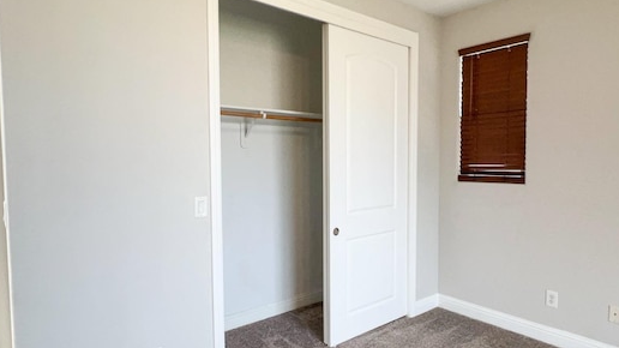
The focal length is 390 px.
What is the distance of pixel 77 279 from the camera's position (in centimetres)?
173

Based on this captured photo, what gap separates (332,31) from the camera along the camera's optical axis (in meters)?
2.62

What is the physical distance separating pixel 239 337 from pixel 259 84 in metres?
1.98

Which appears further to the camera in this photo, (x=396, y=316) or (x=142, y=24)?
(x=396, y=316)

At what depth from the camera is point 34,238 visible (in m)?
1.64

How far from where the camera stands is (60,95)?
5.53 feet

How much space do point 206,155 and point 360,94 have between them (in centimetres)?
126

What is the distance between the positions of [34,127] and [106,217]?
464mm

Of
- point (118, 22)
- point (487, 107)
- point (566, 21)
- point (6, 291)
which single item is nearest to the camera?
point (118, 22)

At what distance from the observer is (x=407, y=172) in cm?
314

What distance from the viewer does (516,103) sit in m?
2.86

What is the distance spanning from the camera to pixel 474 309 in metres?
3.17

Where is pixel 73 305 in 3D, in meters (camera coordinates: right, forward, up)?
(-1.02, 1.73, -0.57)

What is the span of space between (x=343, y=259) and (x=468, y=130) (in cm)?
152

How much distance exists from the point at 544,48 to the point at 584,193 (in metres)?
1.06

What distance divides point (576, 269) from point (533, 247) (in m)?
0.30

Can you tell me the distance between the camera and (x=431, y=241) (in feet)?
11.1

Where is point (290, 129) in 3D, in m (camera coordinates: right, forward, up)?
(-0.16, 3.38, 0.39)

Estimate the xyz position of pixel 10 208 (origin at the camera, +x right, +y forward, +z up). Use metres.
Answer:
(-1.18, 1.60, -0.14)

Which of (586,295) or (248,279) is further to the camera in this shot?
(248,279)

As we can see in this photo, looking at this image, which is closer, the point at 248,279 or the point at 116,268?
the point at 116,268

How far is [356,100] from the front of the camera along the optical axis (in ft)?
9.16

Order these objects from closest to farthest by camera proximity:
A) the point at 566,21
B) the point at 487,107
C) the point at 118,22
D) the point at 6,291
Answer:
1. the point at 118,22
2. the point at 6,291
3. the point at 566,21
4. the point at 487,107
